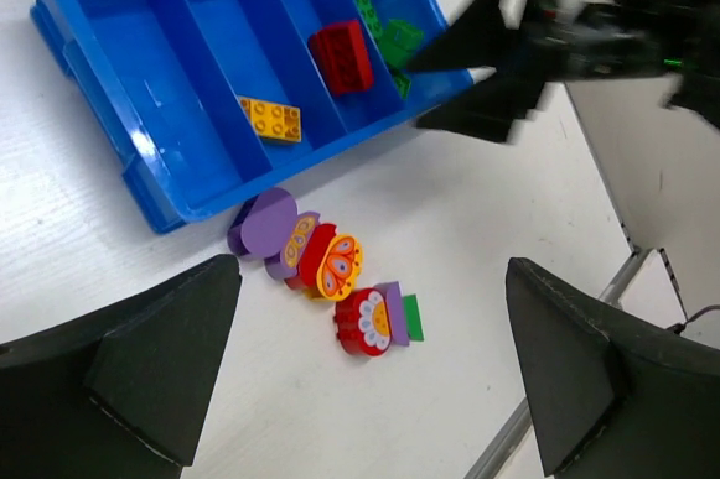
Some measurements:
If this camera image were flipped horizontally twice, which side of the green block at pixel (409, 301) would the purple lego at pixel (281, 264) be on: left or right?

Left.

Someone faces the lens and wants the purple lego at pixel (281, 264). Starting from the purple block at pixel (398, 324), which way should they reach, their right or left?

Right.

